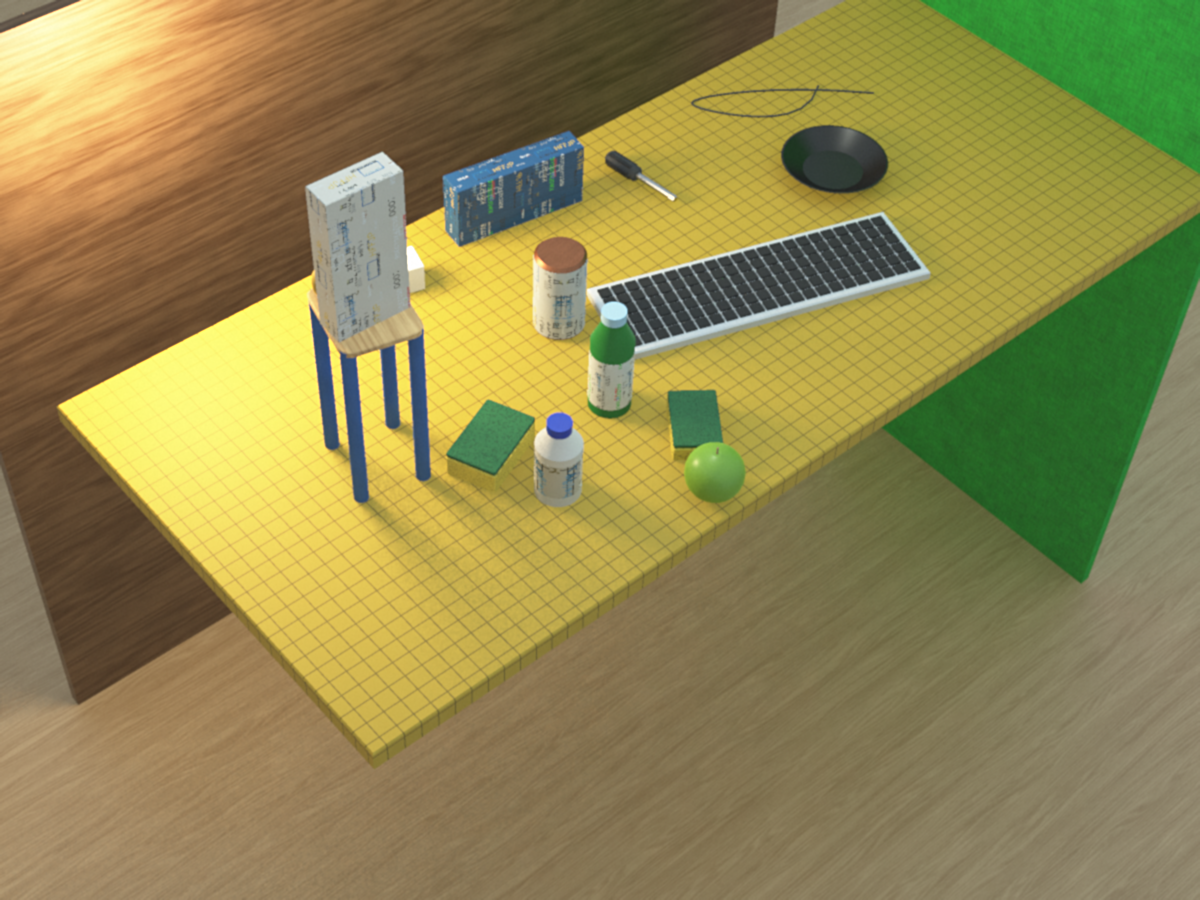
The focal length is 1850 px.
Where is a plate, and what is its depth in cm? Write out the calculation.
Position in the image: (834, 159)
Endpoints: (781, 159), (887, 159)
Size in the image = 887 - 781 = 106 px
True size: about 14.8 cm
Depth = focal length * true size / size in the image = 1850 * 14.8 / 106 = 258.3 cm
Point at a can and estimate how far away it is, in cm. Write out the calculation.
Position in the image: (559, 288)
Endpoints: (557, 339), (561, 237)
Size in the image = sqrt((561 - 557)^2 + (339 - 237)^2) = 102 px
True size: about 13.1 cm
Depth = focal length * true size / size in the image = 1850 * 13.1 / 102 = 237.6 cm
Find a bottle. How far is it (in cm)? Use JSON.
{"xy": [611, 364], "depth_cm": 218.3}
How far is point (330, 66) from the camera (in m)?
2.54
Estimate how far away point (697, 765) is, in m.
2.97
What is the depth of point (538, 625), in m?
2.04
